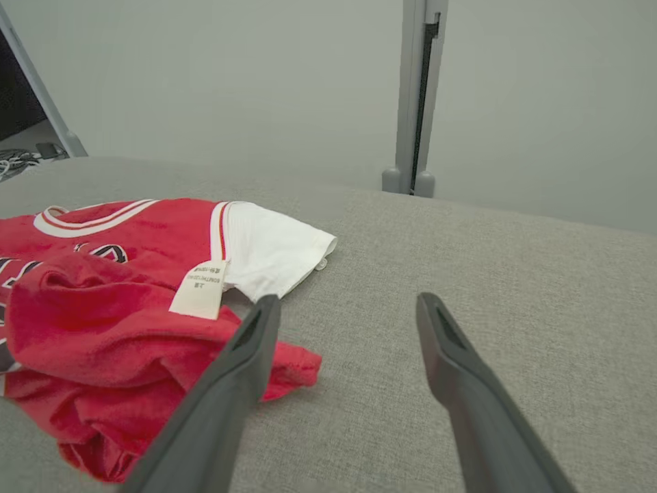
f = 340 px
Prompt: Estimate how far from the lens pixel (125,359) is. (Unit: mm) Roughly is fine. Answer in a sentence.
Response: It's about 155 mm away.

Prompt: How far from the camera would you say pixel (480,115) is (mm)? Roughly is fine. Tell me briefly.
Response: 584 mm.

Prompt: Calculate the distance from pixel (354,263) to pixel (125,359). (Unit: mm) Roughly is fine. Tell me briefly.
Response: Around 178 mm.

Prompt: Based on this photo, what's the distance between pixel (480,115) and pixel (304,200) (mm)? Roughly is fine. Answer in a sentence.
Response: I'd say 392 mm.

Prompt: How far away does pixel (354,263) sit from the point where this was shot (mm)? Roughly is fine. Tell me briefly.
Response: 284 mm or so.

